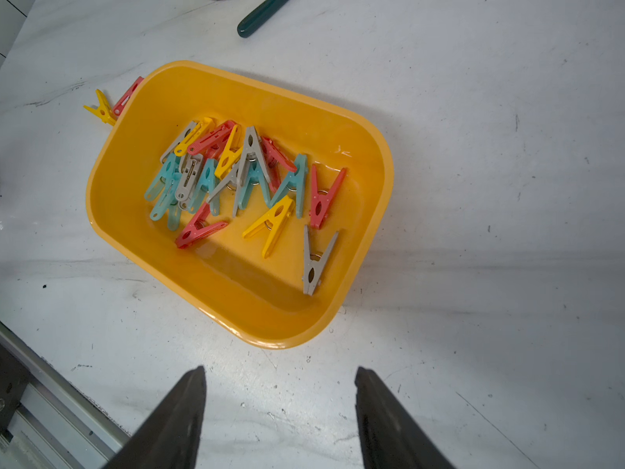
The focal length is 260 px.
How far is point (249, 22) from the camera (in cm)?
30.2
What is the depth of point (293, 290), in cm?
23.5
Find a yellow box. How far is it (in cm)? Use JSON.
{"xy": [244, 289], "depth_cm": 24.6}
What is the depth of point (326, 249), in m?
0.224
